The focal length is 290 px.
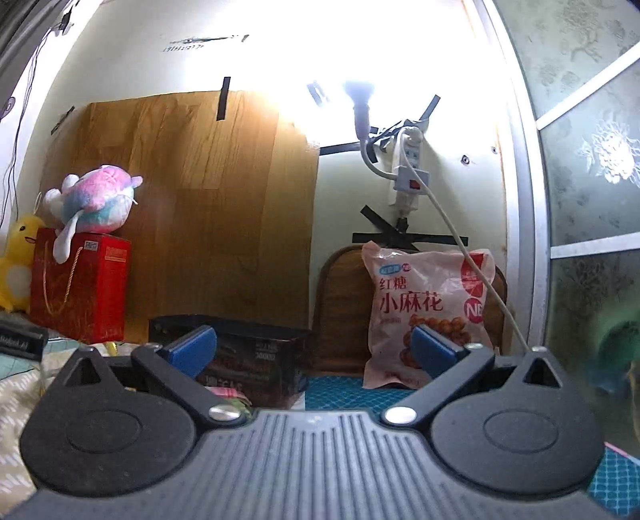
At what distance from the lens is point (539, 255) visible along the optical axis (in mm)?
446

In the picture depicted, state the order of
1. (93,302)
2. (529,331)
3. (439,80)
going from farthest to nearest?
1. (439,80)
2. (529,331)
3. (93,302)

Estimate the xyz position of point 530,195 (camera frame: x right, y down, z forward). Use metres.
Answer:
(0.440, -0.124, 0.473)

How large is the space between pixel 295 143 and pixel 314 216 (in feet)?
0.466

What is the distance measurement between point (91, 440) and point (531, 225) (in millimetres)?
648

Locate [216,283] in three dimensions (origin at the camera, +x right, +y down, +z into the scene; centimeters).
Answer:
(-16.3, 4.5, 49.2)

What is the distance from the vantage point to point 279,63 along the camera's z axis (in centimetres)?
54.4

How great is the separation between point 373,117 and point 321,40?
0.242 m

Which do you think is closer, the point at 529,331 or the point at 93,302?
the point at 93,302

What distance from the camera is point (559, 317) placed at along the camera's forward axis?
38.9 centimetres

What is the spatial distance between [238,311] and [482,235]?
1.568 ft

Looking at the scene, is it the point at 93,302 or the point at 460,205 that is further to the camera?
the point at 460,205

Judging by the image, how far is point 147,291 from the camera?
49.3 centimetres

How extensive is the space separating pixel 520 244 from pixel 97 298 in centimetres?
76.8

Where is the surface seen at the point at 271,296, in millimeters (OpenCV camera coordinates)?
(-66, 66, 491)

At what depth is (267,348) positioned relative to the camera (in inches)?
10.92

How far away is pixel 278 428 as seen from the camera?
52 millimetres

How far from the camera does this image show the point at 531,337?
0.440 meters

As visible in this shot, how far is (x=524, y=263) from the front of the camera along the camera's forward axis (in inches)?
18.55

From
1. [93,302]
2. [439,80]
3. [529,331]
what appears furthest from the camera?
[439,80]

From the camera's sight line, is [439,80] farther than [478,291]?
Yes

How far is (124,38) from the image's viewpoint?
0.553m

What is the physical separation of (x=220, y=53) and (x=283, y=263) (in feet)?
1.669
